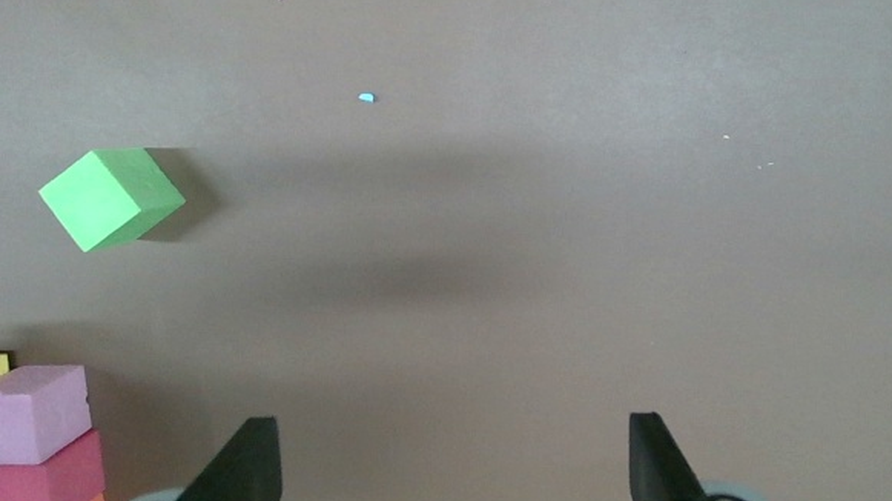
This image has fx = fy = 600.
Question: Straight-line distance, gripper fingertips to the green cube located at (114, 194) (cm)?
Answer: The gap is 40.4 cm.

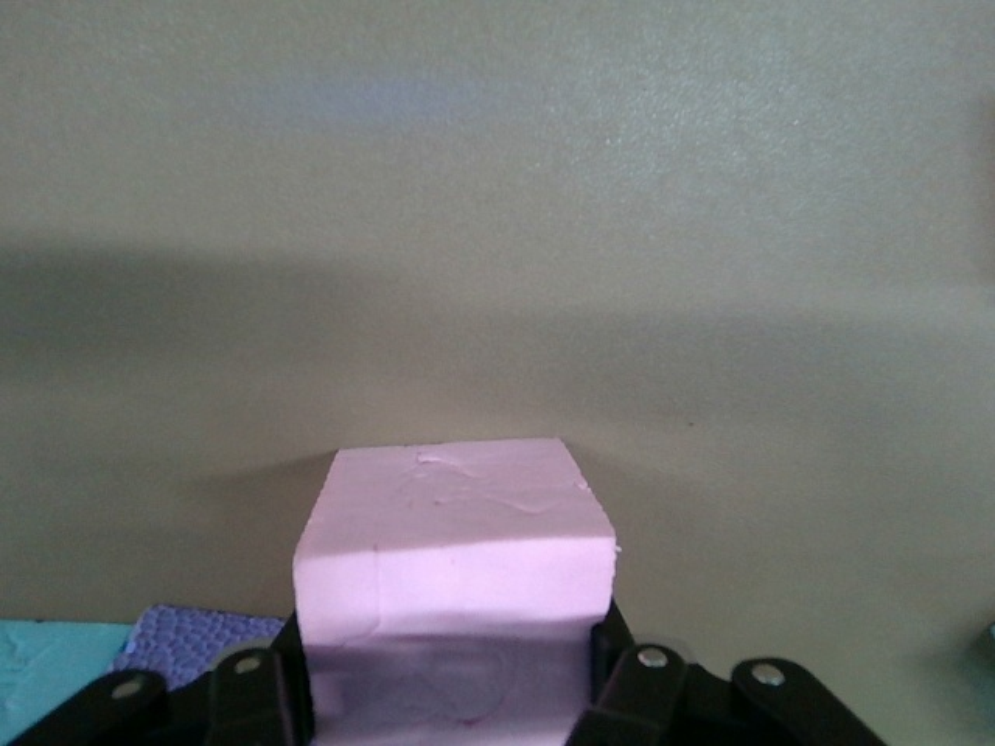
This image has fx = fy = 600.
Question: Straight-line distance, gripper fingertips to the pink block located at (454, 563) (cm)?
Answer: The gap is 6.5 cm.

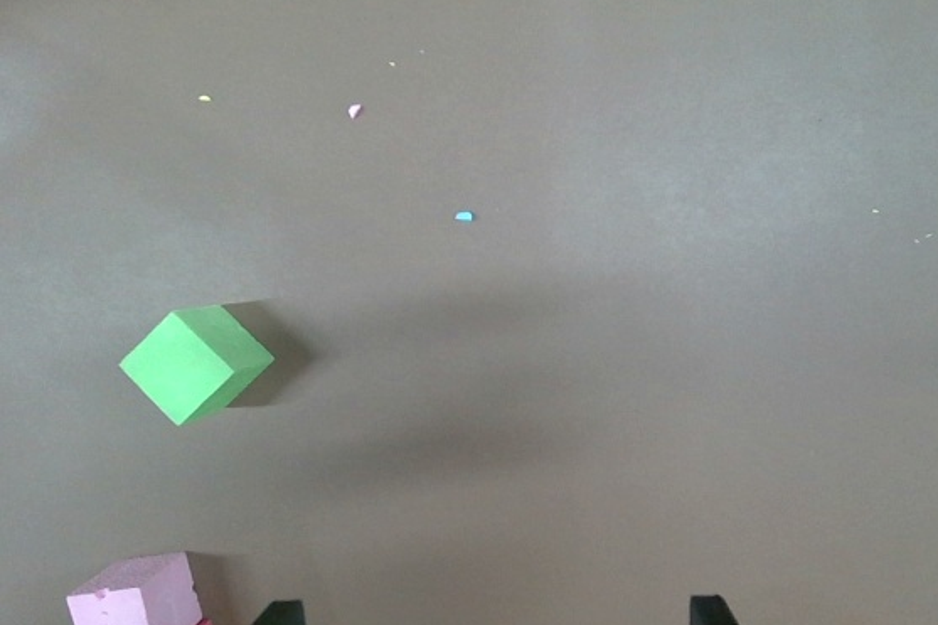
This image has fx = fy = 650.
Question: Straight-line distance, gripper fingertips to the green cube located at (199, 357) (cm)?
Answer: The gap is 36.3 cm.

